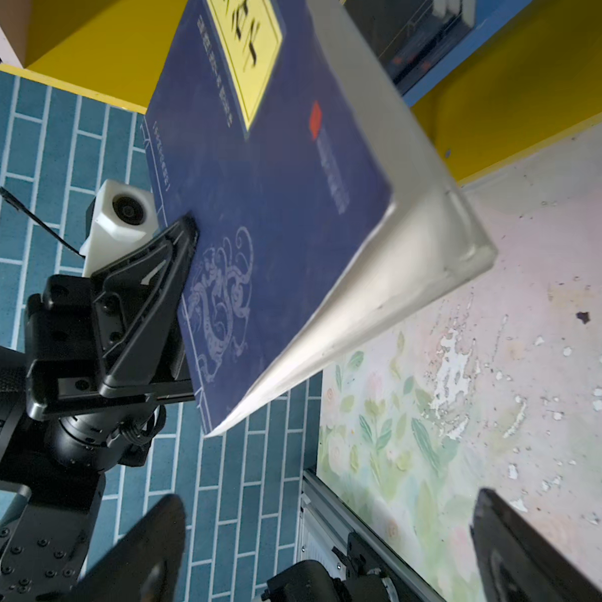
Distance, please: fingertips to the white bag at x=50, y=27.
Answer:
I'd need a view that shows the white bag, and this one doesn't.
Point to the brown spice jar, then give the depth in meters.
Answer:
I'd need a view that shows the brown spice jar, and this one doesn't.
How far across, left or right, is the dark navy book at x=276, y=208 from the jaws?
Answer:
Left: 0.014m.
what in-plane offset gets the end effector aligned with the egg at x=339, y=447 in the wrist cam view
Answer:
I can't tell, because I don't see any egg.
